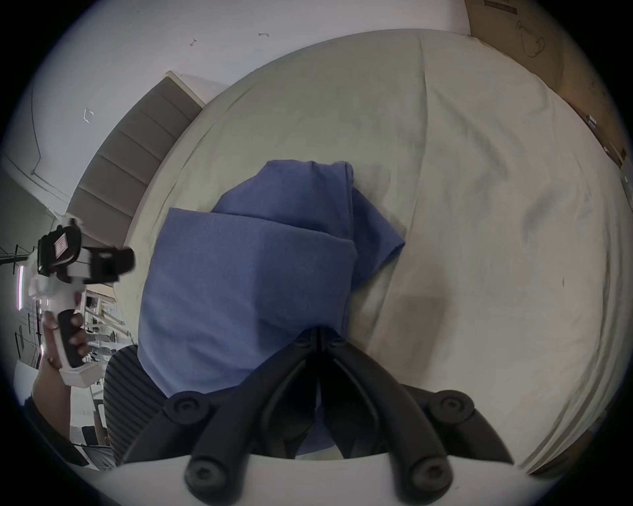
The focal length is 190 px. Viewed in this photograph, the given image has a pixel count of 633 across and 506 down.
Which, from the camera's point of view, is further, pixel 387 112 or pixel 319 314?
pixel 387 112

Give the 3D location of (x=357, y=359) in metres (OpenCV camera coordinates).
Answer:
(0.018, 0.046, 0.072)

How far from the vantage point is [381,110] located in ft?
0.473

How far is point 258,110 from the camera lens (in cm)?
26.5

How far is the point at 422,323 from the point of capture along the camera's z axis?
84 millimetres

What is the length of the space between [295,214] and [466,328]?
4.69 inches

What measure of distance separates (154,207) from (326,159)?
0.483 meters

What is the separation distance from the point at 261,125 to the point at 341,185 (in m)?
0.207

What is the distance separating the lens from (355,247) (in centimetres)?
10.4

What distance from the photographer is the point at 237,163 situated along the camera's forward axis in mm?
209

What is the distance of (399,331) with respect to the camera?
87mm

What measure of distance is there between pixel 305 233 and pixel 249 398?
0.083 metres

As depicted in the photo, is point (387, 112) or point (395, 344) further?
point (387, 112)

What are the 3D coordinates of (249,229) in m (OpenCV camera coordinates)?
(-0.043, -0.015, 0.114)

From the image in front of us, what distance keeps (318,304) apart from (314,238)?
0.036 metres

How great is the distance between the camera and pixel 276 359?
73 millimetres

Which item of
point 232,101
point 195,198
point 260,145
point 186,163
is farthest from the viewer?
point 232,101

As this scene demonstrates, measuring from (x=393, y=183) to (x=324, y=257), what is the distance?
7.0 cm

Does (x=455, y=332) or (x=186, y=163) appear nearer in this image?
(x=455, y=332)

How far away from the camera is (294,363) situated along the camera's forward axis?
7.1 cm

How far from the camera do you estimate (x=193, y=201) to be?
229 millimetres

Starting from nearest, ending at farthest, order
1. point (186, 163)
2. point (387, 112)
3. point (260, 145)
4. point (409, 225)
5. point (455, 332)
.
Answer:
point (455, 332) < point (409, 225) < point (387, 112) < point (260, 145) < point (186, 163)

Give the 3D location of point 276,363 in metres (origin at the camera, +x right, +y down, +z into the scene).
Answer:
(-0.017, 0.047, 0.070)
